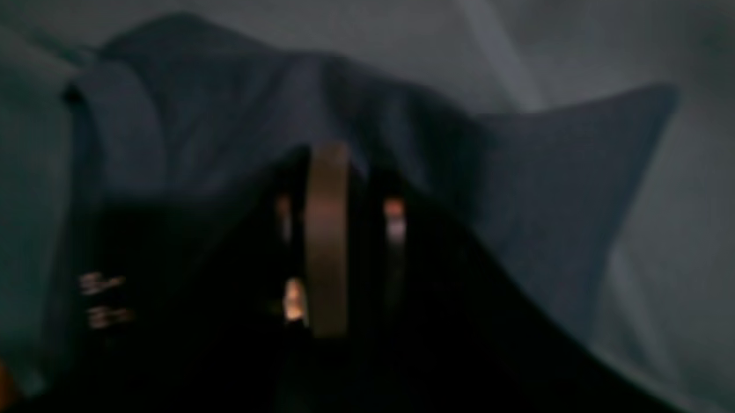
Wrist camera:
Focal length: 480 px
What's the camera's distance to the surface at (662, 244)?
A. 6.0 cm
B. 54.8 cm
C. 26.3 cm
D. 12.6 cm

D

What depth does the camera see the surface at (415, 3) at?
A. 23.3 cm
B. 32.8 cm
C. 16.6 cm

C

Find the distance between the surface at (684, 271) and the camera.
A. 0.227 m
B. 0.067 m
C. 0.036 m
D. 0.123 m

D

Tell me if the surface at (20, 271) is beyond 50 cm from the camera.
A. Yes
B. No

B

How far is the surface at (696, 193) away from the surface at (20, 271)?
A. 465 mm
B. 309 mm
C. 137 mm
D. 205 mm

B

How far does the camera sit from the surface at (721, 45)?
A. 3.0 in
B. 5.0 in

B

